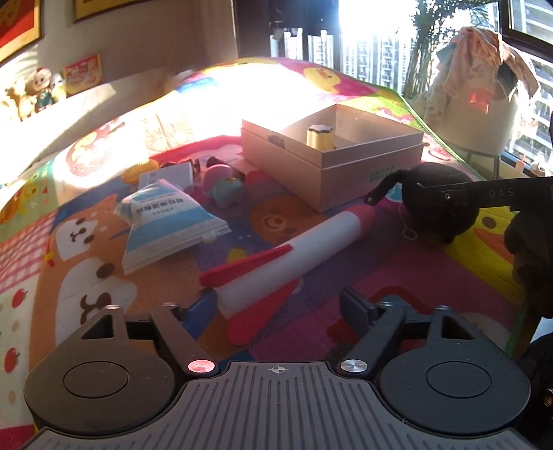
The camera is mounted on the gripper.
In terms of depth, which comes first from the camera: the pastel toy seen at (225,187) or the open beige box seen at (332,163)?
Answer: The open beige box.
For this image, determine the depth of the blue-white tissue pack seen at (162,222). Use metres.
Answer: 0.21 m.
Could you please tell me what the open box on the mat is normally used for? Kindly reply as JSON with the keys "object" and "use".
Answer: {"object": "open box", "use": "holding or storing things"}
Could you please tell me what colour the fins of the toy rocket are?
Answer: The toy rocket's fins are red.
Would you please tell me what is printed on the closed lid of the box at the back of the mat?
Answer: The box is open, with no closed lid.
